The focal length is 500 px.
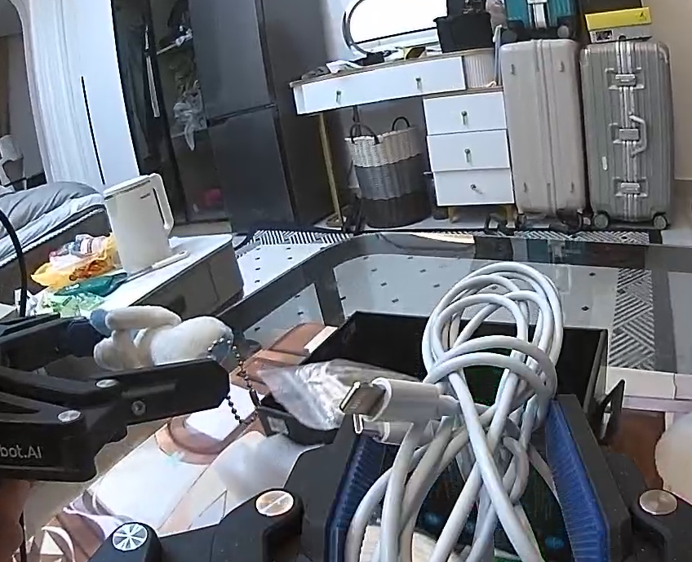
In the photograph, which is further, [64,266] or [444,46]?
[444,46]

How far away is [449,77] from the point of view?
1.888 m

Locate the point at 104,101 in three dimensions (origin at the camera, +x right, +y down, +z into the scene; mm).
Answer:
(-1745, -1203, 3040)

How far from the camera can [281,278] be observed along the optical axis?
69.8 centimetres

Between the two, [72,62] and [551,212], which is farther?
[72,62]

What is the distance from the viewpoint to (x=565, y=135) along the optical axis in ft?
5.676

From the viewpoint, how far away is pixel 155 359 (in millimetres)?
210

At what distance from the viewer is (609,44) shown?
1539mm

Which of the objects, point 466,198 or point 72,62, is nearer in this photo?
point 466,198

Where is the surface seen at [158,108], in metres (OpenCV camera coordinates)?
(-1.206, -1.035, 2.833)

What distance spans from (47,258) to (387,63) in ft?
5.235

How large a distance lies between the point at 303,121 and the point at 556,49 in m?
1.296

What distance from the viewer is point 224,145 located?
8.519 ft

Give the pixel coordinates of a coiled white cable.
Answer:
[482,374]

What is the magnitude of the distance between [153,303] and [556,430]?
1.107 metres

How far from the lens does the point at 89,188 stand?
2.159 m

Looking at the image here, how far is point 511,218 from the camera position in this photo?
2.007m

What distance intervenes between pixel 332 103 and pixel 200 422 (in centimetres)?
202.7
